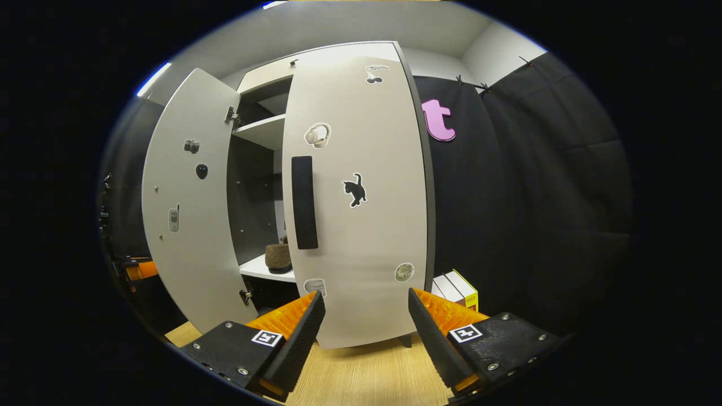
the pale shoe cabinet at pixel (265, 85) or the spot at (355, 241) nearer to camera spot at (355, 241)
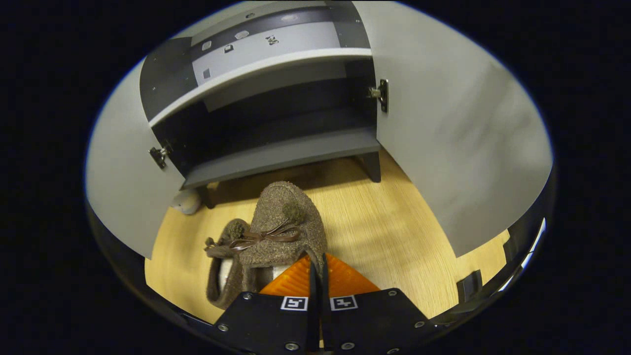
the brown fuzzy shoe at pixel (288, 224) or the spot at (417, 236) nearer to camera brown fuzzy shoe at pixel (288, 224)
